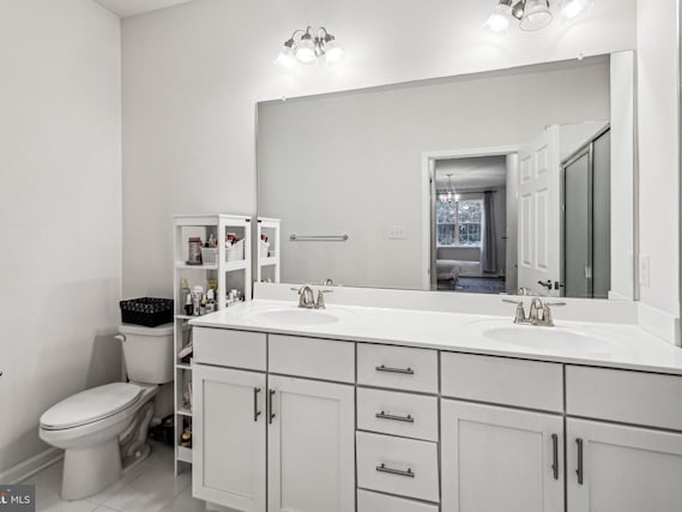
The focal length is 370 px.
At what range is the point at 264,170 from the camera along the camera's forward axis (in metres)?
2.11

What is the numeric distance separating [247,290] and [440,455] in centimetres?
130

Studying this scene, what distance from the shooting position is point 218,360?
1582 mm

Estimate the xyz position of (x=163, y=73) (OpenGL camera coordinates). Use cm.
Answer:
(-112, 115, -232)

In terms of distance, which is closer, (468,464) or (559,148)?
(468,464)

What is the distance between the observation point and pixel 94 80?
2.25 meters

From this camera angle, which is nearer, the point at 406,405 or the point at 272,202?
the point at 406,405

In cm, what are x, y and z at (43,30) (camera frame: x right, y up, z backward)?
(-160, 121, -196)

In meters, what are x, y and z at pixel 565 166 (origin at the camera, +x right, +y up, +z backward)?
(0.97, 0.39, -1.61)

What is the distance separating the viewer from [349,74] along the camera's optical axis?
6.38ft

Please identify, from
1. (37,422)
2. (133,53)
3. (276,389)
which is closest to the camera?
(276,389)

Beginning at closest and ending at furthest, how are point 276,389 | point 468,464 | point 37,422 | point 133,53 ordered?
point 468,464
point 276,389
point 37,422
point 133,53

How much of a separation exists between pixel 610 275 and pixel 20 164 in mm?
2833

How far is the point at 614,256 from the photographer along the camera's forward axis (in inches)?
61.7

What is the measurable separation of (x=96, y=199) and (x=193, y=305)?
0.98 metres

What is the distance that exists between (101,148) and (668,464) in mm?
3022

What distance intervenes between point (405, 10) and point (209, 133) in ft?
4.19

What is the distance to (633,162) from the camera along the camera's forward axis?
5.01ft

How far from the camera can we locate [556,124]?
64.2 inches

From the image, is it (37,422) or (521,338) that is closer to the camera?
(521,338)

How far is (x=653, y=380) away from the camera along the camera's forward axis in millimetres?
1079

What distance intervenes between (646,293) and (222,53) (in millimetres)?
2439

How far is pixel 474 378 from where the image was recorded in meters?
1.24
